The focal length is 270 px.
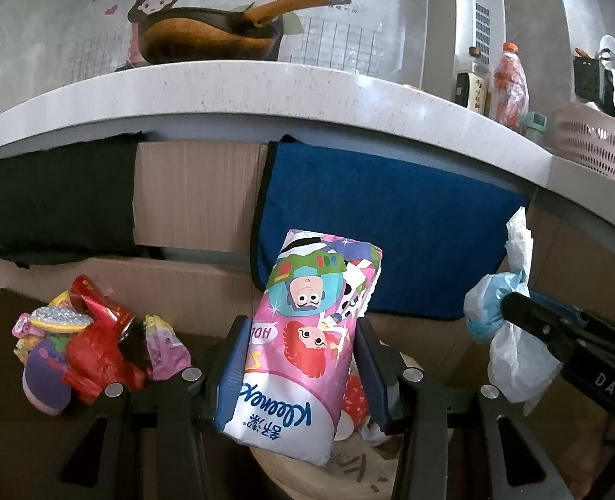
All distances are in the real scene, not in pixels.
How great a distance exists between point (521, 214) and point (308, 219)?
0.21 meters

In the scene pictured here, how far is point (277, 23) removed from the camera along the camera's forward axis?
58.8 centimetres

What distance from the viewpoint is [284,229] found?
0.29 meters

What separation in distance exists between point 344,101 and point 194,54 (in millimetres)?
330

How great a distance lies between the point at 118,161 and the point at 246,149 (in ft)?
0.49

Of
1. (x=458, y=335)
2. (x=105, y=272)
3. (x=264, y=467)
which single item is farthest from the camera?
(x=458, y=335)

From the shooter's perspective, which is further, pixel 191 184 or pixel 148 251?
pixel 148 251

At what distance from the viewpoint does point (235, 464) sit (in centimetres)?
20.5

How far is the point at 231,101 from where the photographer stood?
0.692ft

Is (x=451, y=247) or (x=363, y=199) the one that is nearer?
(x=363, y=199)

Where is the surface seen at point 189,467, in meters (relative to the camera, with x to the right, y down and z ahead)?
(-0.026, 0.048, 0.040)

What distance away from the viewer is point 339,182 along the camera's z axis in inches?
10.73

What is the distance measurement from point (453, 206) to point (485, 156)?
7.5 centimetres

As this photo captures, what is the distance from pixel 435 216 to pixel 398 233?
0.174 feet

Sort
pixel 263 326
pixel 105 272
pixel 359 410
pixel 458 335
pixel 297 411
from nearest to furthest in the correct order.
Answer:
pixel 297 411 < pixel 263 326 < pixel 359 410 < pixel 105 272 < pixel 458 335

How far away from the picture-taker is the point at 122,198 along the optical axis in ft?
0.82

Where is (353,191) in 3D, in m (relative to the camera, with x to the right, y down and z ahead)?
(0.048, -0.062, 0.277)

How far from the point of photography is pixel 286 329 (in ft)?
0.34

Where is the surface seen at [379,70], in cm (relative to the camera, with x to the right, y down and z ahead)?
(22.8, -55.8, 68.3)

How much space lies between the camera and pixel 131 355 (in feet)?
0.94

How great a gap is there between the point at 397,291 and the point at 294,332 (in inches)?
10.54

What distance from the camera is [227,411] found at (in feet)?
0.23

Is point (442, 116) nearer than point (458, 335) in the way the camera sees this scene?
Yes
